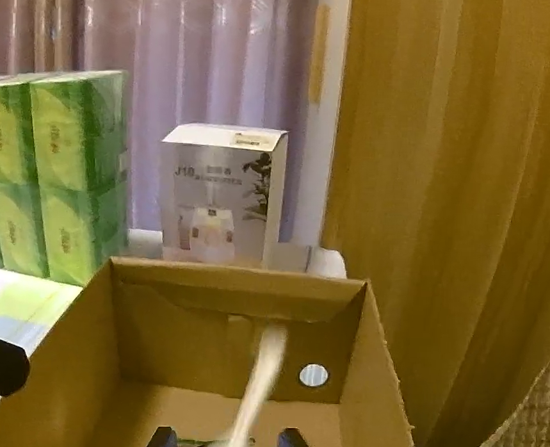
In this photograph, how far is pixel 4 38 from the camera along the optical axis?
1.34 metres

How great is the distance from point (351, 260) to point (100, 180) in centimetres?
39.2

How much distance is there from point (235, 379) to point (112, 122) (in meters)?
0.31

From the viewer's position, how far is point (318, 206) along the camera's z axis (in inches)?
28.85

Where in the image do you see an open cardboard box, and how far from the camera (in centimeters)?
(381, 355), 29.4 centimeters

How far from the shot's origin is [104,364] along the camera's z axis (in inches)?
14.13

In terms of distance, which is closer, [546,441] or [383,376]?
[383,376]

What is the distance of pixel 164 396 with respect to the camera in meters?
0.40

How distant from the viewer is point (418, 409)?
83.8 centimetres

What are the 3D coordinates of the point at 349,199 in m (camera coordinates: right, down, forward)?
(0.108, -0.037, 0.701)

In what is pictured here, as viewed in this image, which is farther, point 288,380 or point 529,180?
point 529,180

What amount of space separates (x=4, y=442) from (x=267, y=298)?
0.22 metres

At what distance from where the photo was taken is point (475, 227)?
70.7cm

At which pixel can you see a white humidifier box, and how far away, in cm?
(221, 196), 55.9 cm

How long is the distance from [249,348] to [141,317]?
0.09 meters

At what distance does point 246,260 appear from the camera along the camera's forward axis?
584mm

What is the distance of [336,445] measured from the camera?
0.37 m

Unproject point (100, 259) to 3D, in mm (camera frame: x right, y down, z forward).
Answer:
(-207, 38, 550)

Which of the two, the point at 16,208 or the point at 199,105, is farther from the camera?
the point at 199,105
